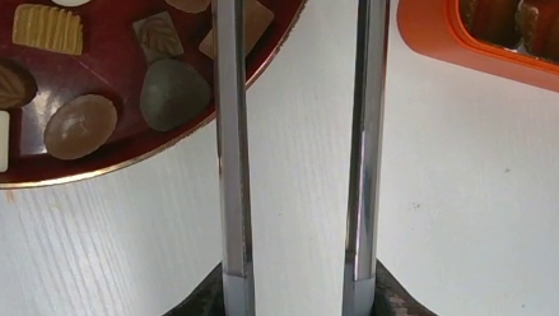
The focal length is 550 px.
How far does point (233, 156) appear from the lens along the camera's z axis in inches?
4.32

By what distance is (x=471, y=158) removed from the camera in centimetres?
33.2

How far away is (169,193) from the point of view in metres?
0.294

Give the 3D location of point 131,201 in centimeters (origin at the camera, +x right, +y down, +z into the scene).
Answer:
(-7.6, 2.3, 29.0)

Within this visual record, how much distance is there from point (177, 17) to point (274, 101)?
67mm

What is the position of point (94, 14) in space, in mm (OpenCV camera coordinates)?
(-86, -66, 266)

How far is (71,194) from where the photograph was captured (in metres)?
0.283

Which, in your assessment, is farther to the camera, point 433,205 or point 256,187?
point 433,205

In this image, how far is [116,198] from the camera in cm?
28.8

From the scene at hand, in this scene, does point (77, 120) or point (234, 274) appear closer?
point (234, 274)

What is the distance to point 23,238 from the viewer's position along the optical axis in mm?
281

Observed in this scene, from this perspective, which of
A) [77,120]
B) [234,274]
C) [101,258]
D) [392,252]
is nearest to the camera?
[234,274]

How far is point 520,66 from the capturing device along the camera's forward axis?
0.276 m

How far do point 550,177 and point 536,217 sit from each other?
1.07 inches

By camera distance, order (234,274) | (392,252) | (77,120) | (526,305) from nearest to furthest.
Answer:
(234,274) < (77,120) < (392,252) < (526,305)

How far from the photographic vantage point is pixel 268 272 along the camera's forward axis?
0.312 meters

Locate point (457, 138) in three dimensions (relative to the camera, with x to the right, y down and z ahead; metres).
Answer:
(0.108, -0.012, 0.328)

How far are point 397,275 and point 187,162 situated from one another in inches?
5.69

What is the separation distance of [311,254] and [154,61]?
5.39 inches

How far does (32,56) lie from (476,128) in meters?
0.245

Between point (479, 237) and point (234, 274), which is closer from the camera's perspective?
point (234, 274)

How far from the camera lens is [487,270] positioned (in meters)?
0.346

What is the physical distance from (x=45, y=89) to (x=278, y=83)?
11.5 cm
